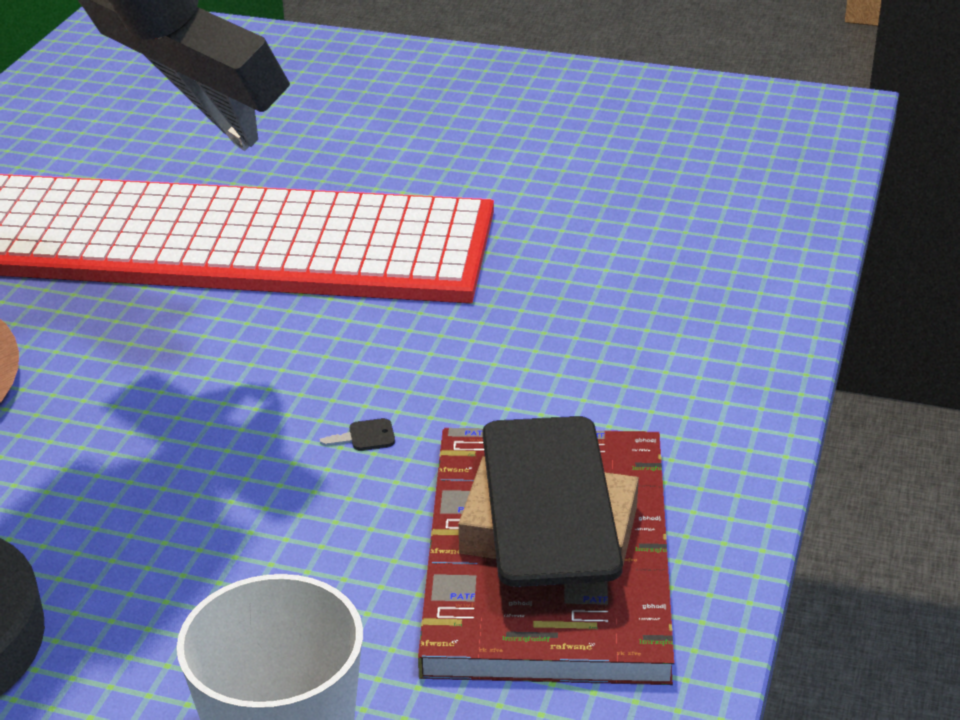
Input: Point (456, 243) or the key at (365, 435), which one's closer? Answer in a sentence.
Output: Of the two, the key at (365, 435) and point (456, 243), the one nearest the camera is the key at (365, 435).
Input: In terms of distance to the camera, which is greater: the keyboard at (243, 238) or the phone at (550, 502)? Answer in a sentence.
Output: Of the keyboard at (243, 238) and the phone at (550, 502), the more distant from the viewpoint is the keyboard.
Input: How far off is the keyboard at (243, 238) from point (48, 69)? No need to be exact. Answer in a sentence.
Output: The keyboard at (243, 238) lies at a distance from point (48, 69) of about 39cm.
Input: What's the camera's distance to point (48, 69)? No need to be exact. Tell me briefly.
Output: From the viewpoint of this photo, point (48, 69) is 153cm away.
Input: What depth does the camera see point (605, 531) at? No need to be exact. Tell me briefly.
Output: From the lens, point (605, 531) is about 93cm away.
Input: what depth is point (666, 132) at
No need to be exact. Tell me briefly.
Output: Point (666, 132) lies at roughly 141cm from the camera.
Input: Please report the distance between the lens and point (130, 680). No need to be exact. Tell me briefly.
Output: Point (130, 680) is at a depth of 91cm.
